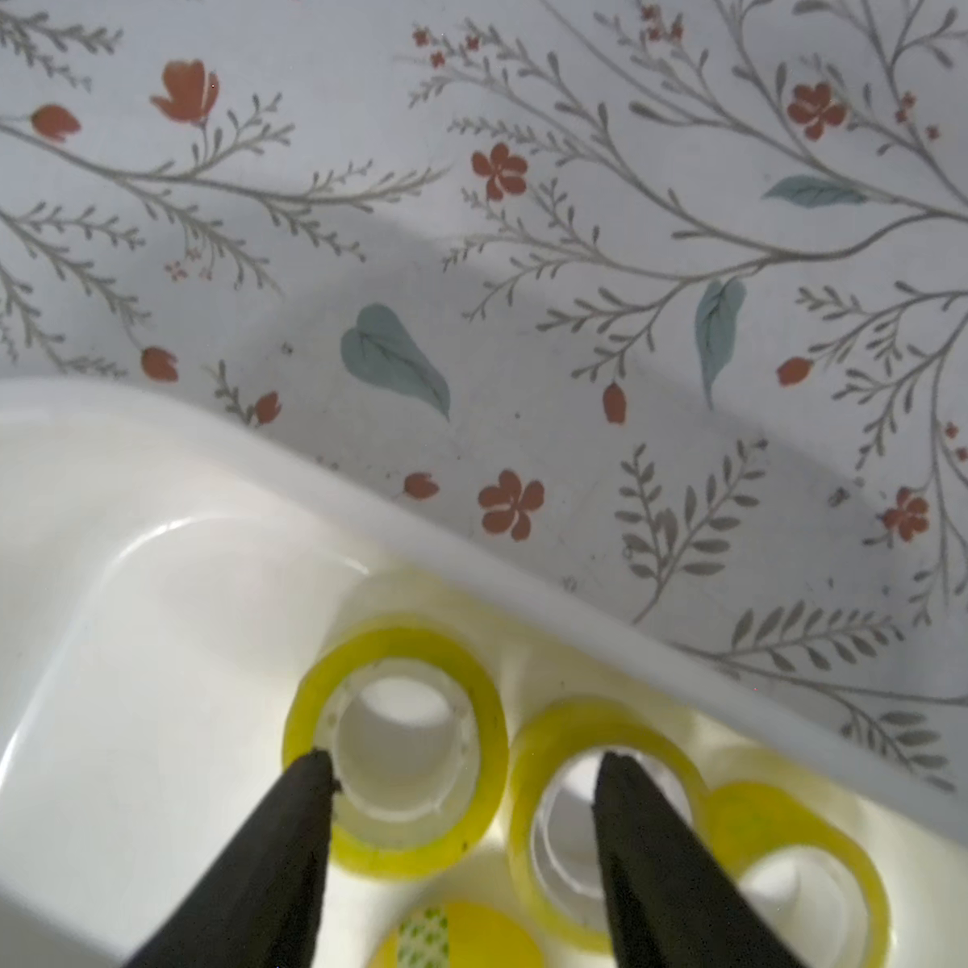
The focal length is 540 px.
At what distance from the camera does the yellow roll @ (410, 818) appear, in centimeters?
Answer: I'd say 11.7 cm.
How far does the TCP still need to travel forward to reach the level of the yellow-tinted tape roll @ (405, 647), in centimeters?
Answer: About 2.8 cm.
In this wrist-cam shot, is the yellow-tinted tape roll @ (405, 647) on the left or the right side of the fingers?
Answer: Left, that's it.
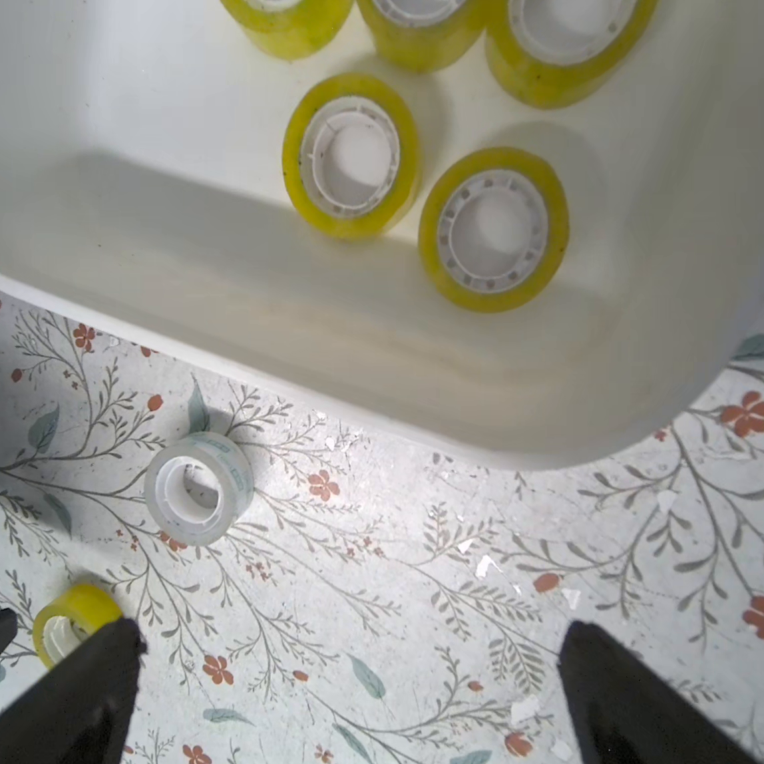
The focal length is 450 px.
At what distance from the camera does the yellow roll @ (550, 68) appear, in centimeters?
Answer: I'd say 13.6 cm.
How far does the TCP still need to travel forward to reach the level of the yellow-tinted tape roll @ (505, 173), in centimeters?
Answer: About 9.7 cm.
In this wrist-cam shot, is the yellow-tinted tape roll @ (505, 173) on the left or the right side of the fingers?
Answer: Right, that's it.
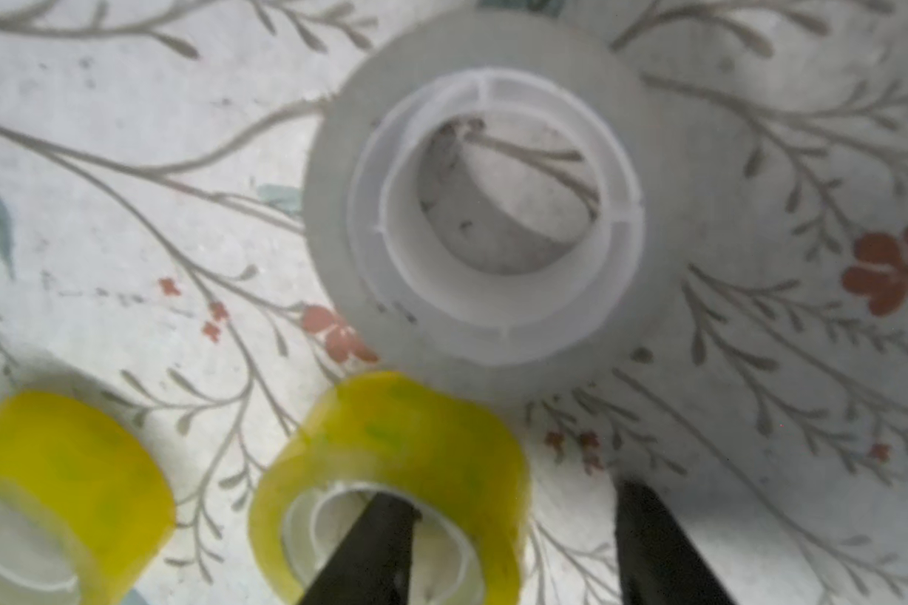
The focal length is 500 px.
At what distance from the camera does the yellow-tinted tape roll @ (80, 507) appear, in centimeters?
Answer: I'd say 9.8 cm.
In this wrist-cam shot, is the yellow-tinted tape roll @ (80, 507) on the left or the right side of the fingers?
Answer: Left, that's it.
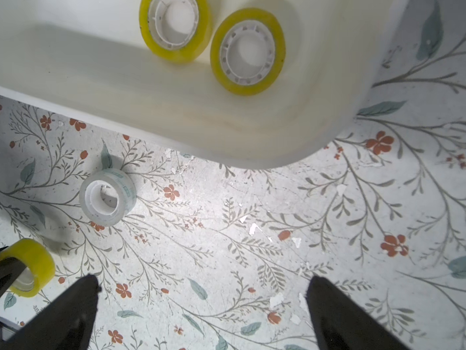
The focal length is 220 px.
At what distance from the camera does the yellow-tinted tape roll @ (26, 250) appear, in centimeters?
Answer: I'd say 20.7 cm.
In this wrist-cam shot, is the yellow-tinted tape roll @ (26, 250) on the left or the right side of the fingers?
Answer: Left, that's it.
